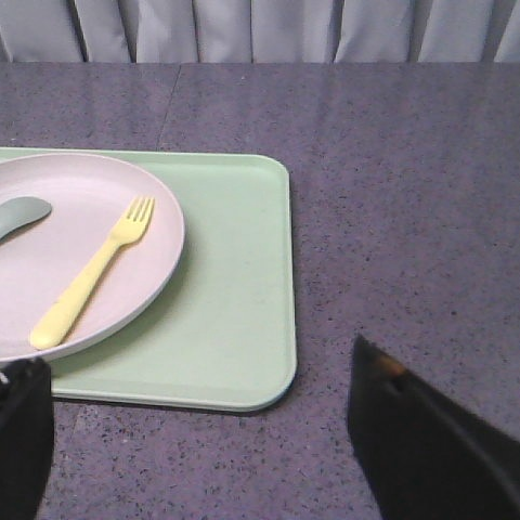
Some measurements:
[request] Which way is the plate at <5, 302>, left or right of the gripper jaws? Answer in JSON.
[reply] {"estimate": "left"}
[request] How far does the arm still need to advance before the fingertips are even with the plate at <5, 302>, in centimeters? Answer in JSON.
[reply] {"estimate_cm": 24.4}
